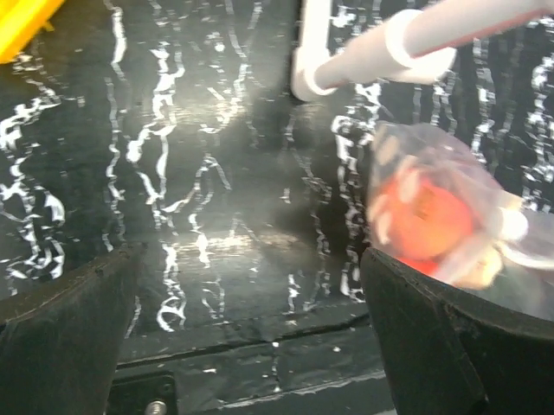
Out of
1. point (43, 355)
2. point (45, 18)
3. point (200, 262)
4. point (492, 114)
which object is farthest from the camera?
point (492, 114)

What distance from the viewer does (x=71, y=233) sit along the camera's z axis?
338 mm

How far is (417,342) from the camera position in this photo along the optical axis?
4.01 inches

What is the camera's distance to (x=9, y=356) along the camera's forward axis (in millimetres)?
68

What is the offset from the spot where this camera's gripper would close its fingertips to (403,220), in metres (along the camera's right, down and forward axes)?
(0.118, -0.008, 0.173)

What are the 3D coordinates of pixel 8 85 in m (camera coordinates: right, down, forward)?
(-0.234, -0.107, 0.309)

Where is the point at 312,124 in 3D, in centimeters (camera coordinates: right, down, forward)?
(3.7, -8.9, 40.4)

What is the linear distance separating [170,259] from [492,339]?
0.335 m

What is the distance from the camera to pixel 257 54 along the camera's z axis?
0.377 m

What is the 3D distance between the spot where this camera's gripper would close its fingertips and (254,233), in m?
0.247

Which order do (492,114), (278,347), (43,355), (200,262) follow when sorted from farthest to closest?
(492,114), (278,347), (200,262), (43,355)

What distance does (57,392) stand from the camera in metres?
0.086

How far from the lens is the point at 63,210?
33.4 cm

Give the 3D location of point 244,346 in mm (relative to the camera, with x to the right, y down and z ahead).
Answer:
(-36, 153, 410)

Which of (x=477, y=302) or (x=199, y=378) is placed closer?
(x=477, y=302)

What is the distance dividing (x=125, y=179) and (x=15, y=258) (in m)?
0.123

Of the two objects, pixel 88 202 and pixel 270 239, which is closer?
pixel 88 202

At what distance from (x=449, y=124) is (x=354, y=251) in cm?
19.2

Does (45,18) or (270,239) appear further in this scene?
(270,239)

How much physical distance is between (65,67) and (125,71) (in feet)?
0.170

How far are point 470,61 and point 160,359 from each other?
1.614ft

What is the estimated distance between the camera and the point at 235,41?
1.208ft

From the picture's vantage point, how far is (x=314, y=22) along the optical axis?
0.366 metres

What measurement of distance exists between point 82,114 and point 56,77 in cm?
3.8

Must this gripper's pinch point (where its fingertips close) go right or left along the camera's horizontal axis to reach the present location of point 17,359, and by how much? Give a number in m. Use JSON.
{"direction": "left", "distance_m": 0.041}

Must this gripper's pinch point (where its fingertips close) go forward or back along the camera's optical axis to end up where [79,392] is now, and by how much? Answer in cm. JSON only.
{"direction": "back", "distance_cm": 5.2}

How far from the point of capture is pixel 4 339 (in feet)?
0.220
